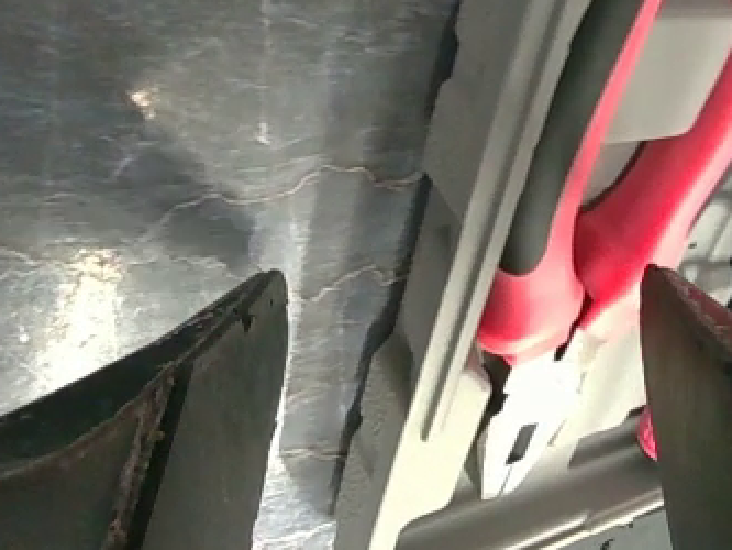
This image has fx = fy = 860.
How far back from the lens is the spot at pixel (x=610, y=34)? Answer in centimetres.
12.0 centimetres

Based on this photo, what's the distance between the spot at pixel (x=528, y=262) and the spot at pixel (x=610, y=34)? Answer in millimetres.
46 millimetres

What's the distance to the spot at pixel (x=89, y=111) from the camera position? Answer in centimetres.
12.4 centimetres

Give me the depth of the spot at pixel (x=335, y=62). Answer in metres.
0.135 metres

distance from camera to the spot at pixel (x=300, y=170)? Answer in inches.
5.8 inches

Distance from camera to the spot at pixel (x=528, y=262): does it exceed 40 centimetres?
no

